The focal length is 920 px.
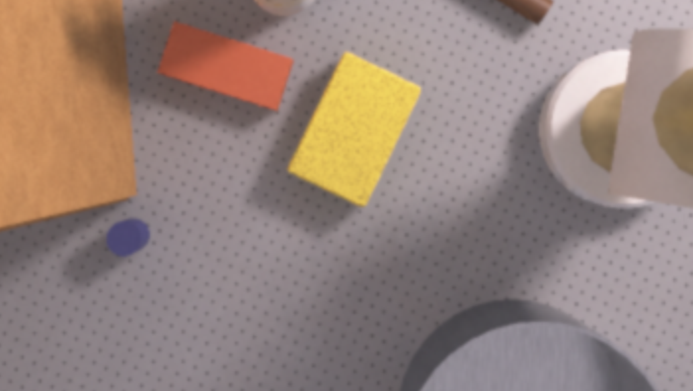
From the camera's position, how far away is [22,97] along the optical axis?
20.55 inches

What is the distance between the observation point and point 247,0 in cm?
77.1

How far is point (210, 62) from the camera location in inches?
29.50

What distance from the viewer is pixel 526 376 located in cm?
78.3

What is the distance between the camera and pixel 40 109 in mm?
551

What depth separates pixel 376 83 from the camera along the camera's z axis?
2.433ft
